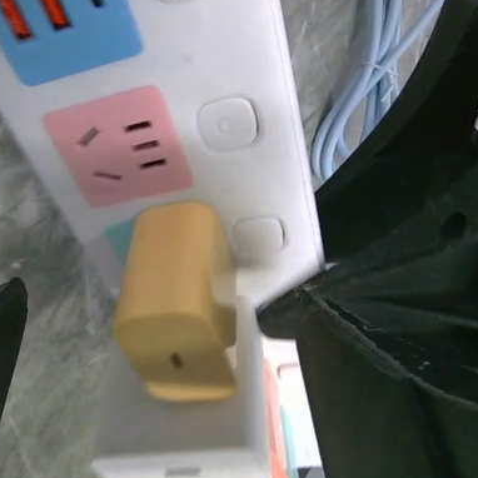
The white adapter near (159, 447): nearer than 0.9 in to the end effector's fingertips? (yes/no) no
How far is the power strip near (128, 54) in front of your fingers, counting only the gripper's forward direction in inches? around 0.9 in
